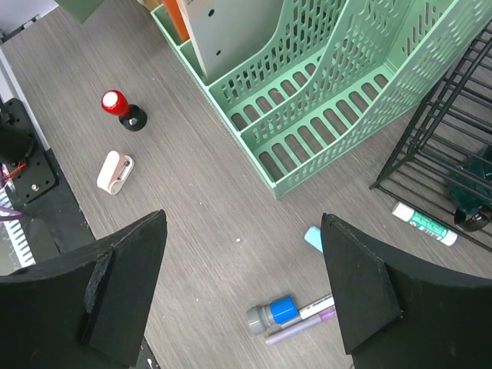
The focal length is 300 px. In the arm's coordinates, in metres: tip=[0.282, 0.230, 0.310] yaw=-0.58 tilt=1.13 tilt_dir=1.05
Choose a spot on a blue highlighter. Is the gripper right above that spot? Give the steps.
Blue highlighter: pixel (313, 234)
Where the gripper would land: (272, 248)
Offset right in the image ≈ 0.057 m
Offset up in the image ≈ 0.016 m
Image right, in the arm's axes = (cos(yaw), sin(yaw)) = (cos(-0.58), sin(-0.58)) = (0.836, -0.548)
Image up, in the arm's axes = (-sin(yaw), cos(yaw)) = (0.548, 0.836)
Move = offset right × image right + offset up × image up = 0.057 × (0.836, -0.548) + 0.016 × (0.548, 0.836) = (0.056, -0.018) m
Target = tip + move = (0.282, 0.230) + (0.056, -0.018) = (0.338, 0.212) m
Length of the move = √(0.056² + (-0.018)²) = 0.059 m
Lined up (within 0.02 m)? 0.059 ≥ 0.02, so no
